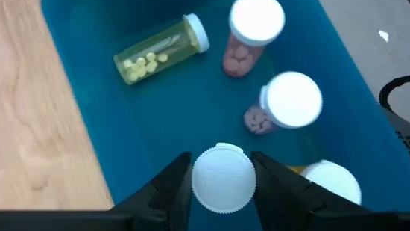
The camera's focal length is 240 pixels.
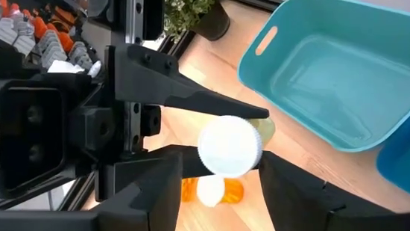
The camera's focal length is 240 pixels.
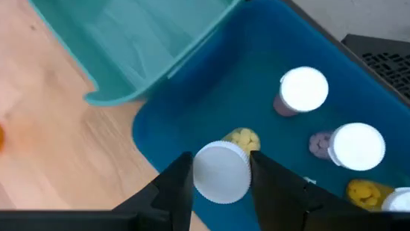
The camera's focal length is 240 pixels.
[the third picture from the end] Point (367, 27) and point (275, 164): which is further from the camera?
point (367, 27)
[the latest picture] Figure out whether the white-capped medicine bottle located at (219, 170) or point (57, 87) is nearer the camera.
white-capped medicine bottle located at (219, 170)
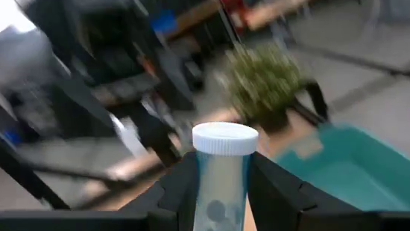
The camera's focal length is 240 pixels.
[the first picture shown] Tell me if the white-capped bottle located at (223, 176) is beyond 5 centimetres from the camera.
yes
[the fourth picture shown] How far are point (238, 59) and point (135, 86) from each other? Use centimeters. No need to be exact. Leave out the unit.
34
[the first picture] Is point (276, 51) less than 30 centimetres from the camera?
yes
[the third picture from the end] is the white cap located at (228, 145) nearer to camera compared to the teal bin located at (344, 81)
yes
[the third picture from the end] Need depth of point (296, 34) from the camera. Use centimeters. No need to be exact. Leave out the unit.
37
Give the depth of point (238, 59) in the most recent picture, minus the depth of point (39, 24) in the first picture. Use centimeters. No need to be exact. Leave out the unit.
34
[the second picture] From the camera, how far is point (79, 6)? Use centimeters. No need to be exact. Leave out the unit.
366
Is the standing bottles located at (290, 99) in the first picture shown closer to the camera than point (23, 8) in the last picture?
yes
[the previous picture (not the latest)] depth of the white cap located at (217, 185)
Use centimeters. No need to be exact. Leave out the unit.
10
